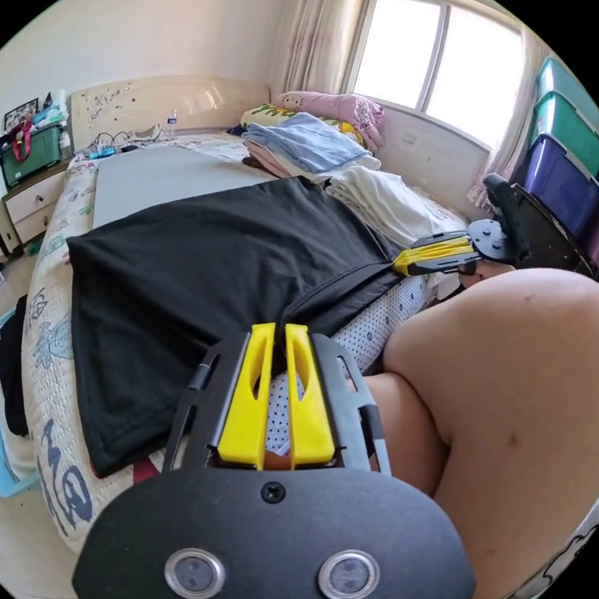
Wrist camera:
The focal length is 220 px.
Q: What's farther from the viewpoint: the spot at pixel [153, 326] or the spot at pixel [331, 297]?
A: The spot at pixel [331, 297]
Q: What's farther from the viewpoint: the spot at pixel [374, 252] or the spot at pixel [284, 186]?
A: The spot at pixel [284, 186]
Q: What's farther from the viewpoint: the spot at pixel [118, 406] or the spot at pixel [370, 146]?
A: The spot at pixel [370, 146]
